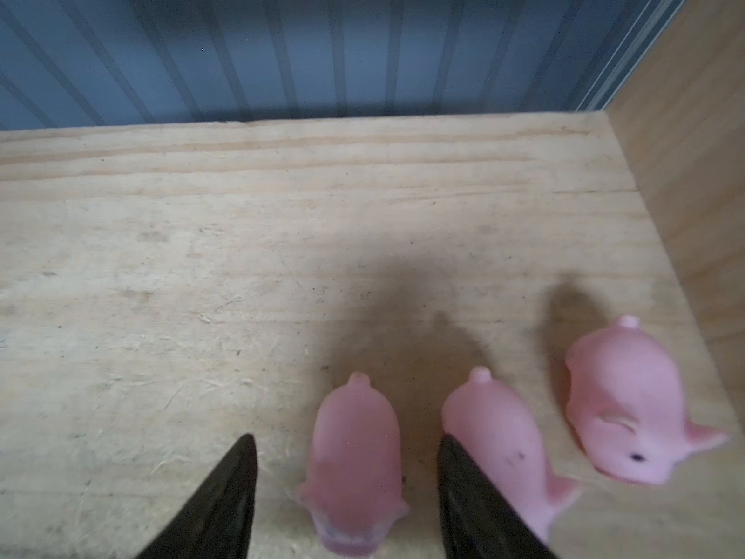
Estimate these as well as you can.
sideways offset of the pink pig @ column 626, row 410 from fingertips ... 8.6 centimeters to the right.
